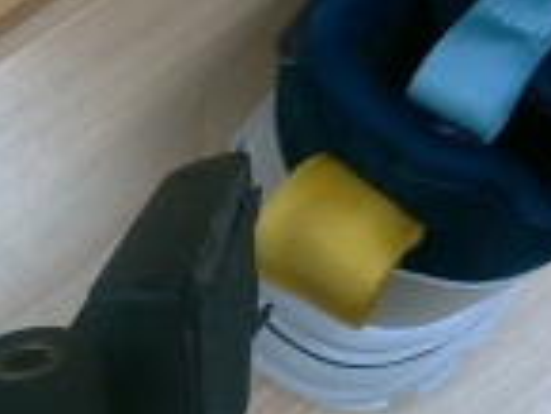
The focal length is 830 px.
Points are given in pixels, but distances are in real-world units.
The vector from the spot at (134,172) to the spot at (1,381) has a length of 5.9 inches.
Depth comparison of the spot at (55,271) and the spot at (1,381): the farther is the spot at (55,271).
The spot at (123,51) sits 9.0 inches from the camera.
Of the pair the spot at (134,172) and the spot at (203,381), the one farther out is the spot at (134,172).
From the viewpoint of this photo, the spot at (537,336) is 8.5 inches away.
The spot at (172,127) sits 8.8 inches from the camera.
